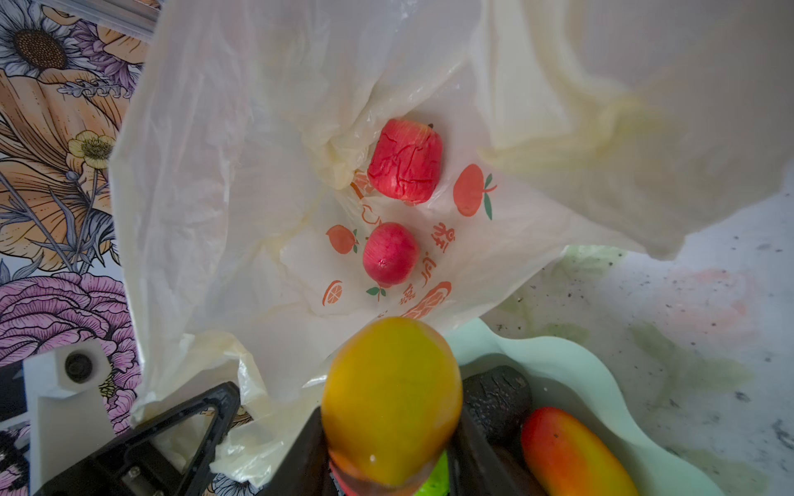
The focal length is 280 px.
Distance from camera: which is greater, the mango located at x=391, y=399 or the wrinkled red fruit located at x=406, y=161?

The wrinkled red fruit

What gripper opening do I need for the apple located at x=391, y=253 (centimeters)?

5.3 cm

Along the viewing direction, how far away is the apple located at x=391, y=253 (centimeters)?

27.2 cm

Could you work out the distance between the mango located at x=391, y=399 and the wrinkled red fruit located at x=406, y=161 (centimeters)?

20.4 cm

